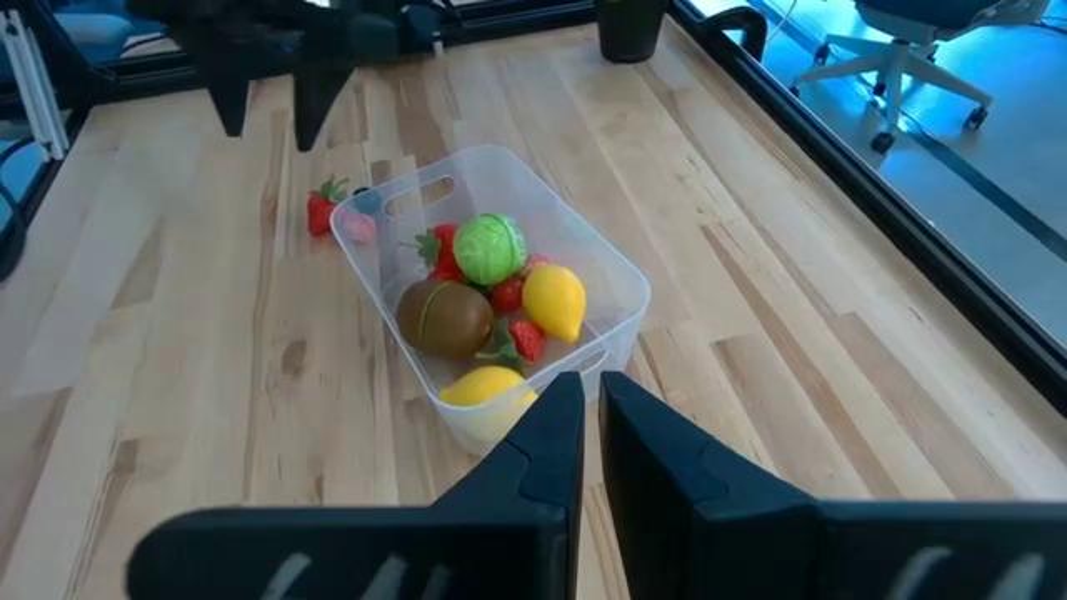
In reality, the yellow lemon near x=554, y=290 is 4.2 centimeters wide.
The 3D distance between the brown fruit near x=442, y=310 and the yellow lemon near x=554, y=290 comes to 7.7 centimeters.
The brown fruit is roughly 6.5 centimeters across.
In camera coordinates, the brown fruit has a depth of 35.3 centimeters.
